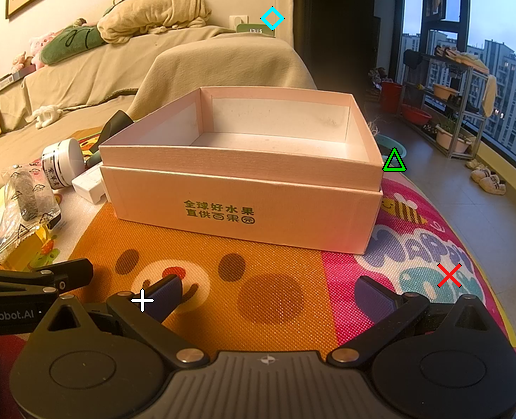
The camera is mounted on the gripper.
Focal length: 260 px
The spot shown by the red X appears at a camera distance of 6.2 inches.
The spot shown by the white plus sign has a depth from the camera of 3.4 inches.
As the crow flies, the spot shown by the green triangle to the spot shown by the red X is 46.5 inches.
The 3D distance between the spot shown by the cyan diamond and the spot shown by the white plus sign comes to 51.5 inches.
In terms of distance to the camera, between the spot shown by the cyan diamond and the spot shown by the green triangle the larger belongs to the spot shown by the green triangle.
